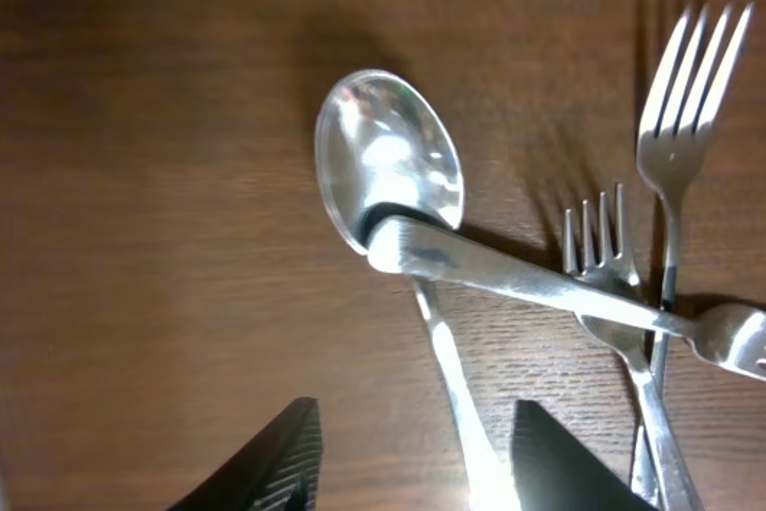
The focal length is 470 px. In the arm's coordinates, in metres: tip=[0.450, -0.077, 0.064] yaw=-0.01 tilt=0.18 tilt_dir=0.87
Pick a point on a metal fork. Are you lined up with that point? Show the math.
Metal fork: pixel (672, 142)
Where the gripper would land: (388, 291)
Offset right in the image ≈ 0.095 m
Offset up in the image ≈ 0.051 m
Image right, in the arm's axes = (cos(yaw), sin(yaw)) = (cos(-0.01), sin(-0.01)) = (1.000, -0.010)
Image up, in the arm's axes = (-sin(yaw), cos(yaw)) = (0.010, 1.000)
Move = offset right * image right + offset up * image up = 0.095 * (1.000, -0.010) + 0.051 * (0.010, 1.000) = (0.096, 0.050) m
Target = tip + move = (0.450, -0.077) + (0.096, 0.050) = (0.546, -0.027) m
Length of the move = sqrt(0.096^2 + 0.050^2) = 0.108 m
Lined up (within 0.02 m)? 0.108 >= 0.02, so no
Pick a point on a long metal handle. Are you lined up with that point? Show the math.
Long metal handle: pixel (417, 250)
Where the gripper would land: (388, 291)
Offset right in the image ≈ 0.009 m
Offset up in the image ≈ 0.018 m
Image right, in the arm's axes = (cos(yaw), sin(yaw)) = (cos(-0.01), sin(-0.01)) = (1.000, -0.010)
Image up, in the arm's axes = (-sin(yaw), cos(yaw)) = (0.010, 1.000)
Move = offset right * image right + offset up * image up = 0.009 * (1.000, -0.010) + 0.018 * (0.010, 1.000) = (0.009, 0.018) m
Target = tip + move = (0.450, -0.077) + (0.009, 0.018) = (0.459, -0.059) m
Length of the move = sqrt(0.009^2 + 0.018^2) = 0.02012 m
Lined up (within 0.02 m)? 0.02012 >= 0.02, so no
